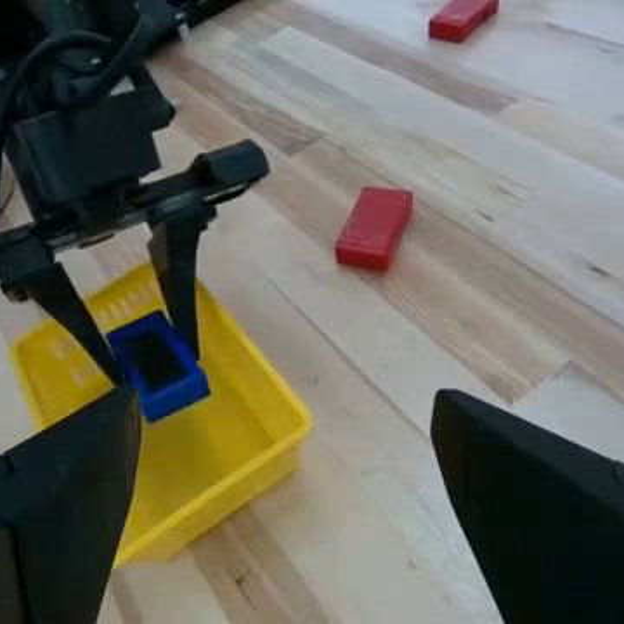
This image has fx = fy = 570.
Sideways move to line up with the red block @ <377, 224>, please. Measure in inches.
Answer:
3.3 inches to the right
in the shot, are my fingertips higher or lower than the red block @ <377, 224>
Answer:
lower
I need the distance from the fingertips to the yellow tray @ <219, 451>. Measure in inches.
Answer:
8.5 inches
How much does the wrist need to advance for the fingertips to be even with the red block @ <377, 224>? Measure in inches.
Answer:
10.8 inches
